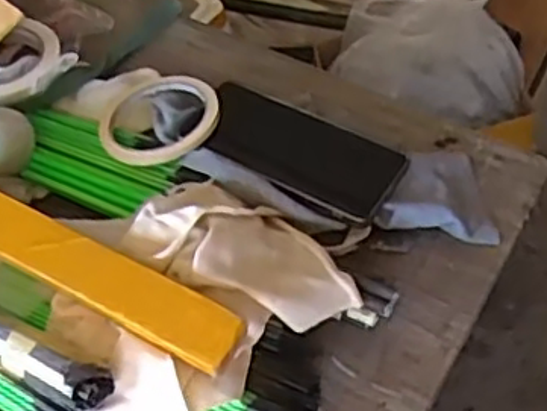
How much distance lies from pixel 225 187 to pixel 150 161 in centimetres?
6.4

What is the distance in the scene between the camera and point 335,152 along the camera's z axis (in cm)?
61.0

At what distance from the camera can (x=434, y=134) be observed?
26.14 inches

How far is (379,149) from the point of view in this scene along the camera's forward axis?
0.61 metres

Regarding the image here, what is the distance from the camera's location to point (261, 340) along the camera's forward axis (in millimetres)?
530

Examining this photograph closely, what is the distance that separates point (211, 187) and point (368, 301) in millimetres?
137

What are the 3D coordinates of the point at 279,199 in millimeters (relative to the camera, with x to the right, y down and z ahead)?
(4, -4, 585)

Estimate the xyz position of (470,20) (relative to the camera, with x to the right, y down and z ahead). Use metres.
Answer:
(0.214, -0.202, 0.918)

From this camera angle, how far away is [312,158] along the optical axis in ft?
1.99

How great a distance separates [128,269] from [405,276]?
19.3 cm

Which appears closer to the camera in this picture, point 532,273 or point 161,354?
point 161,354

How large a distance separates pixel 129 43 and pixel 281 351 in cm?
32.7

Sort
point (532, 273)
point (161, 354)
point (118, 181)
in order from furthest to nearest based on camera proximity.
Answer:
point (532, 273) → point (118, 181) → point (161, 354)

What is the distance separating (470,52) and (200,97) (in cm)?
40.7

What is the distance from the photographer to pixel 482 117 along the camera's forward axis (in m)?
1.02

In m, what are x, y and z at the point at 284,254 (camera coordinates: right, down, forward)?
(0.007, 0.031, 0.549)

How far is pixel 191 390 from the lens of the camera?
501mm

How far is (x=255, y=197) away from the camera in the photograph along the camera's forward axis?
59.1cm

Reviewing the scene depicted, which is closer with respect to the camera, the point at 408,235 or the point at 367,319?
the point at 367,319

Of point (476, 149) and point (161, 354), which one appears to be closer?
point (161, 354)

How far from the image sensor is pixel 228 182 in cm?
59.3

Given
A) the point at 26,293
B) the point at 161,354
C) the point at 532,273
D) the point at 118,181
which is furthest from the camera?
the point at 532,273

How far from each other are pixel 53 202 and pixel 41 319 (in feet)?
0.37
